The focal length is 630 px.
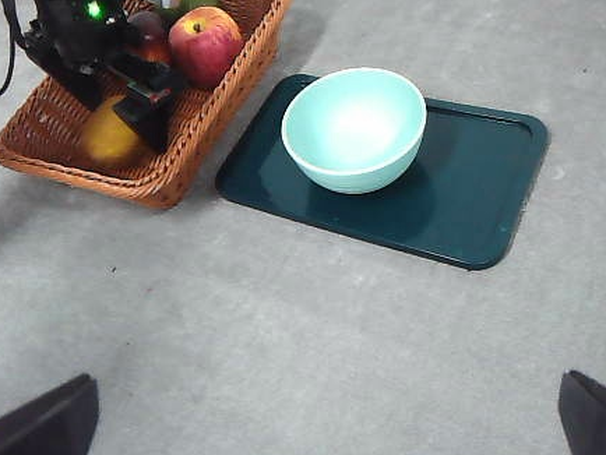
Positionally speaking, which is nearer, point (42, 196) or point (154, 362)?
point (154, 362)

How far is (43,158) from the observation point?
0.62 meters

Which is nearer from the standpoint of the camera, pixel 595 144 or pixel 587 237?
pixel 587 237

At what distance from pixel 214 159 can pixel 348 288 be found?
0.20 m

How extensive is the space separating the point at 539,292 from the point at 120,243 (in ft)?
1.17

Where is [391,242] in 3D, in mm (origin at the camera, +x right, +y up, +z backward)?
(72, -12, -506)

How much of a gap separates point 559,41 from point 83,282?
0.49 metres

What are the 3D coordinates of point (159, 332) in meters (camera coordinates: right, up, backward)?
(-0.113, -0.084, -0.504)

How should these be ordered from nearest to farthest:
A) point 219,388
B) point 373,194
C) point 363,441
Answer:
point 363,441, point 219,388, point 373,194

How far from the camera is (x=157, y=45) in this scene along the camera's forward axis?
0.63m

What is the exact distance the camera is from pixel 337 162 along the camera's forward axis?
556 millimetres

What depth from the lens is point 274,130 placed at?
2.000 ft

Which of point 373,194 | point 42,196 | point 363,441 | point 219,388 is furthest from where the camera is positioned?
point 42,196

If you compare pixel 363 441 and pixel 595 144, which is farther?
pixel 595 144

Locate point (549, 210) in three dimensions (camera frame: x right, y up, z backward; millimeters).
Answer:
(197, 14, -496)

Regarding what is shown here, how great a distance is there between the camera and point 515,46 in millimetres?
611

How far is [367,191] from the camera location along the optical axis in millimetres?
518

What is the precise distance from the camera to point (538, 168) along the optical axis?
0.52 meters

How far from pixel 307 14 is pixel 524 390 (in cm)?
47.3

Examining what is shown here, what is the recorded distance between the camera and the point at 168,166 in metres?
0.53

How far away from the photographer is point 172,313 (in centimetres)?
51.2

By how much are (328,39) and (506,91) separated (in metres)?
0.20

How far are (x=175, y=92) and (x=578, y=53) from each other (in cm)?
37.5
